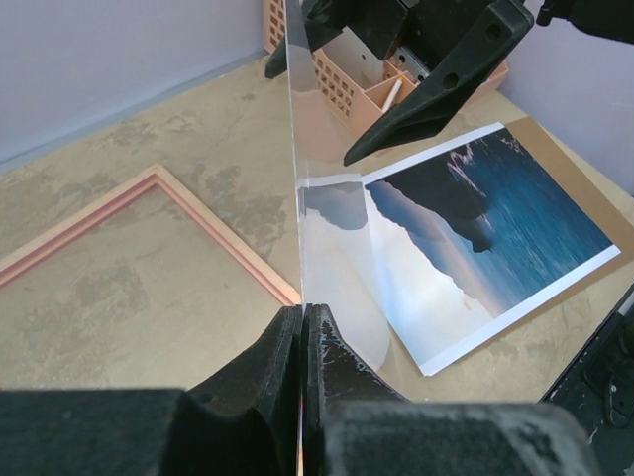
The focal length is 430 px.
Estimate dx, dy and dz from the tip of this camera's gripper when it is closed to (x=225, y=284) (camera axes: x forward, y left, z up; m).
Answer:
(0.412, 0.116, -0.034)

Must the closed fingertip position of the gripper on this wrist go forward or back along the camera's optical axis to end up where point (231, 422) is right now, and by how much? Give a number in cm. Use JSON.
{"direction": "back", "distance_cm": 10.7}

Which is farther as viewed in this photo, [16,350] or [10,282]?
[10,282]

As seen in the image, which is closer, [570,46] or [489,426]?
[489,426]

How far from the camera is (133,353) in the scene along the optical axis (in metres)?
0.506

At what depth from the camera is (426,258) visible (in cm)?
60.6

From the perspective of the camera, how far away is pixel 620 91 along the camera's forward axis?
675mm

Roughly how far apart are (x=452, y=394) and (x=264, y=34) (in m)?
0.673

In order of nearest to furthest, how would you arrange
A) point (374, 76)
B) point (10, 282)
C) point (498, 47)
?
point (498, 47)
point (10, 282)
point (374, 76)

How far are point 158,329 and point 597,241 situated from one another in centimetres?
65.8

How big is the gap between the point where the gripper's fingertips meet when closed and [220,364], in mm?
399

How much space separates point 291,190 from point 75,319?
330 mm

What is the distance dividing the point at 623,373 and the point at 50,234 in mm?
768

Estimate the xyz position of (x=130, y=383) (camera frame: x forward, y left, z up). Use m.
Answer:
(0.489, 0.214, -0.166)

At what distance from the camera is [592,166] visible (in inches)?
30.35

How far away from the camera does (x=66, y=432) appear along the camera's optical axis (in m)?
0.031

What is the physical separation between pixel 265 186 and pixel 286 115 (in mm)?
152

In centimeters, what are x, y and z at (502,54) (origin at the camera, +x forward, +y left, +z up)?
(22.7, -10.1, 10.0)

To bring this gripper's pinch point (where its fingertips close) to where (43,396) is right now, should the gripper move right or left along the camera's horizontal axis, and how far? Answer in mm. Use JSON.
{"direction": "left", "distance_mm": 18}

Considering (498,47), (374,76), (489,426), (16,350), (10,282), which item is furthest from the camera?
(374,76)

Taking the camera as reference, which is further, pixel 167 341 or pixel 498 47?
pixel 167 341

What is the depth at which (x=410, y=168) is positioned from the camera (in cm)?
68.5

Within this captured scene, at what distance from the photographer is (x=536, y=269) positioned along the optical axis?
61.6 cm

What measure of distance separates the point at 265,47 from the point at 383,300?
1.720 ft

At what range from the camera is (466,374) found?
0.532m

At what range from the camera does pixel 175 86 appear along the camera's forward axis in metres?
0.722

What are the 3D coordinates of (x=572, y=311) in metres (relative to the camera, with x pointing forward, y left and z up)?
(0.591, -0.363, -0.105)
